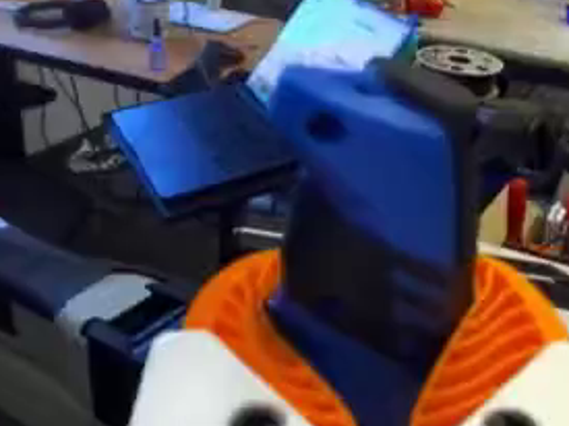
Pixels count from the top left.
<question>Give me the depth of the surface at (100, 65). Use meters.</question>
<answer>1.71m.</answer>
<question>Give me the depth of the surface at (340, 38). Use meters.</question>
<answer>1.12m.</answer>
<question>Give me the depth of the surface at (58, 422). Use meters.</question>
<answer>0.45m.</answer>
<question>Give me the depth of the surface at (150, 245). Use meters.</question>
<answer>2.51m.</answer>
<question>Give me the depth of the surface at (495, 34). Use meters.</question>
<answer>2.15m.</answer>
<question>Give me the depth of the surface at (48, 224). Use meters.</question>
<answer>1.76m.</answer>
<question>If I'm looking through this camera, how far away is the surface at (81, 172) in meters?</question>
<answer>2.94m.</answer>
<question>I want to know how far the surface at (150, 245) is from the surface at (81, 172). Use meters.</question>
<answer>0.59m.</answer>
